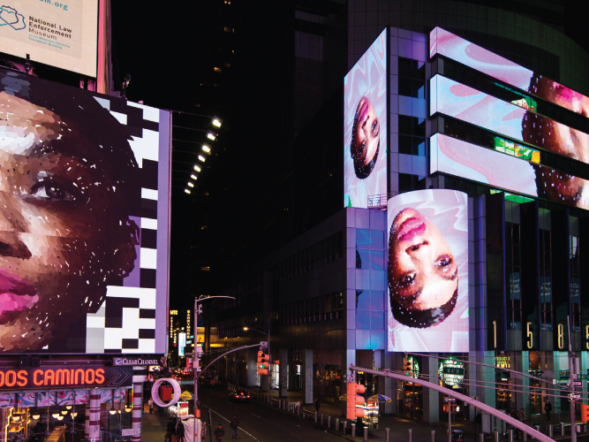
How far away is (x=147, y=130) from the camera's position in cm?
3688

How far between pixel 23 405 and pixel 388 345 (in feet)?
103

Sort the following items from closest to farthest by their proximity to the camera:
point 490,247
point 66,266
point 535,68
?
1. point 66,266
2. point 490,247
3. point 535,68

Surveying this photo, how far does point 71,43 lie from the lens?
36.9 meters

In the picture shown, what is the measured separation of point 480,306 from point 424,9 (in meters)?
34.2

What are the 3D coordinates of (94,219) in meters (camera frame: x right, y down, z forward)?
(-10.25, -0.07, 34.15)

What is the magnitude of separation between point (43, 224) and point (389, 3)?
51706 mm

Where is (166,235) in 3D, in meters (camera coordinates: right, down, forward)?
(-7.02, 0.80, 36.64)

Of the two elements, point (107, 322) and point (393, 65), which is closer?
point (107, 322)

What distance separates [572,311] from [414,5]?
116 feet

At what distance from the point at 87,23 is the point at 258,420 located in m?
33.5

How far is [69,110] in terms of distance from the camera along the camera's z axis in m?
34.4

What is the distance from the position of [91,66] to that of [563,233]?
4427cm

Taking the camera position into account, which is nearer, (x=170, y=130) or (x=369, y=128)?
(x=170, y=130)

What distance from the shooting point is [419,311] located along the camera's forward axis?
52.9 meters

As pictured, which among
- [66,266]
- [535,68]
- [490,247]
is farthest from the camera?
[535,68]

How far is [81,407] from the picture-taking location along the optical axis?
3583 centimetres

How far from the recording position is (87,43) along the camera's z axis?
3748 centimetres

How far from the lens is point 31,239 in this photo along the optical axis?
32.0m

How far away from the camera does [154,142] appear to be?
3695 cm

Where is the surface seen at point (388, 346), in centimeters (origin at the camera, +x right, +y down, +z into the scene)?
(778, 1028, 5509)

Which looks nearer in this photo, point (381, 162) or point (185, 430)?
point (185, 430)

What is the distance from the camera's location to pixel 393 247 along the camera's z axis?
5572cm
